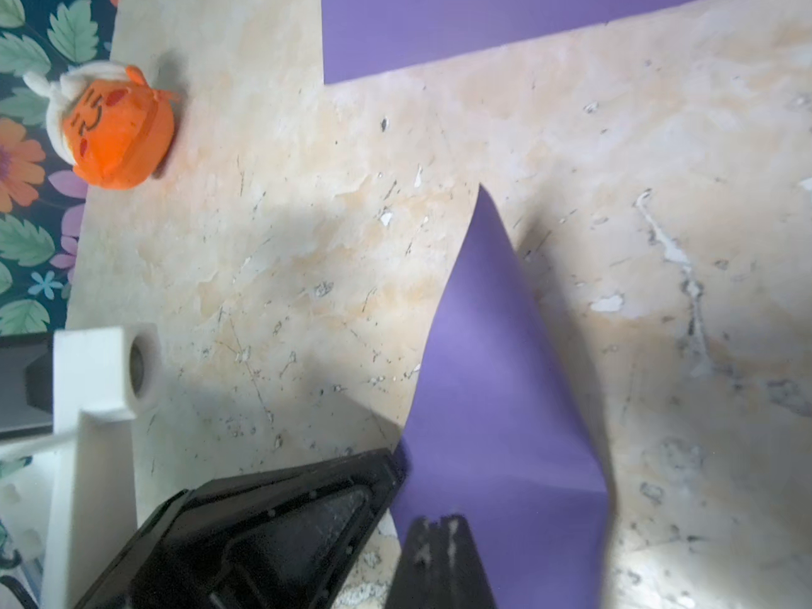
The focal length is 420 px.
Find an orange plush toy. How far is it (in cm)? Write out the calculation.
Pixel: (111, 123)
Opposite edges: (49, 136), (172, 114)
Size in the image = √((172 - 49)² + (136 - 114)²) = 125 px
Actual size ≈ 9.7 cm
Distance = focal length × actual size / size in the image = 420 × 9.7 / 125 = 32.6 cm
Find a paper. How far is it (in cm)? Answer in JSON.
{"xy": [497, 448], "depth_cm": 15.5}
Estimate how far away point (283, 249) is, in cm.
25.2
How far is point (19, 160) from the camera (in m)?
0.522
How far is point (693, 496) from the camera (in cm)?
12.2
